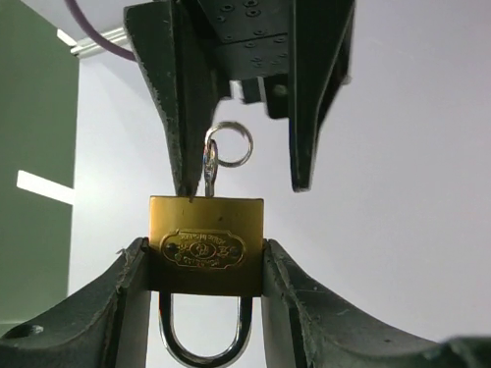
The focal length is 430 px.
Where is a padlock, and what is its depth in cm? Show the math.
Position in the image: (205, 230)
Opposite edges: (149, 245), (262, 247)
Apparent size = √((262 - 149)² + (247 - 245)²) = 113 px
Physical size ≈ 3.5 cm
Distance from the camera = focal length × physical size / apparent size = 430 × 3.5 / 113 = 13.3 cm
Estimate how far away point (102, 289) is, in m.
0.10
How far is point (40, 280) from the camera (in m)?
1.39
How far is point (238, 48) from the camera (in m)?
0.21
